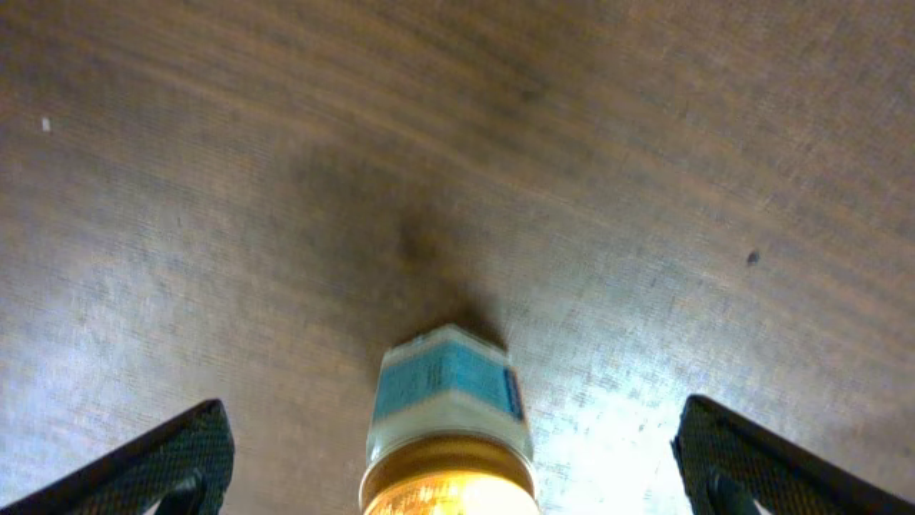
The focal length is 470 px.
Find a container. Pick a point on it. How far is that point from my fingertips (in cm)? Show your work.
Where the fingertips would meet: pixel (454, 423), depth ≈ 9.5 cm
Container: pixel (449, 449), depth ≈ 9.6 cm
Ahead = object depth − fingertip depth = 9.6 − 9.5 = 0.1 cm
Right of the fingertips ≈ -0.1 cm
Down from the fingertips ≈ 0.6 cm
Straight-line distance = √(ahead² + right² + down²) = √(0.1² + (-0.1)² + 0.6²) = 0.6 cm
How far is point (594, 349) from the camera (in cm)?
14.4
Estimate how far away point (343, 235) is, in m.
0.127
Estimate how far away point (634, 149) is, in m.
0.120
